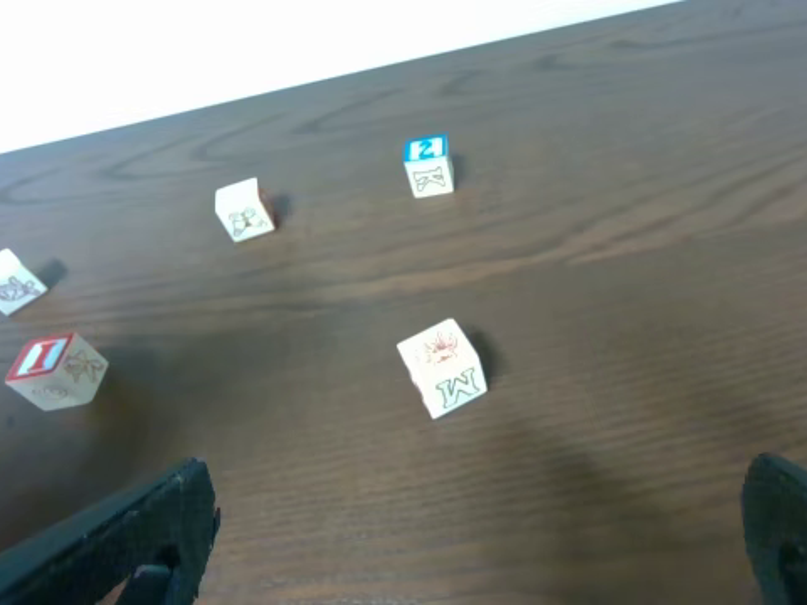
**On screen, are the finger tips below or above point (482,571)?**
above

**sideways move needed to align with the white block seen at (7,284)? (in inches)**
left by 12.6 inches

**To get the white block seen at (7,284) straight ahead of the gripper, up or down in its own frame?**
down

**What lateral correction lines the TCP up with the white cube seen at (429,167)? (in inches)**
left by 1.2 inches

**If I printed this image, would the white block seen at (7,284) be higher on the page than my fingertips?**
yes

